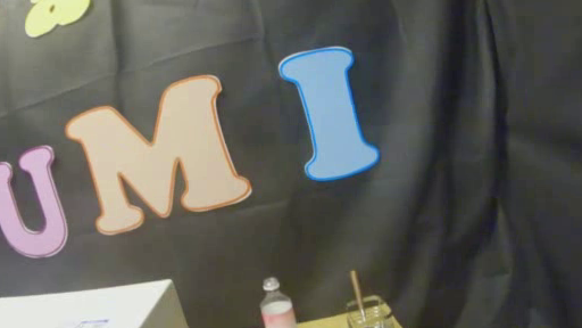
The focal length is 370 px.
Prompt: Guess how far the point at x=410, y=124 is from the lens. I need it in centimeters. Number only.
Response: 73.9

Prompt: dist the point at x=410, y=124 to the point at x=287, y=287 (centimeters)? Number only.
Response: 47.8

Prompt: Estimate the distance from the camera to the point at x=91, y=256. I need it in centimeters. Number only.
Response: 73.1

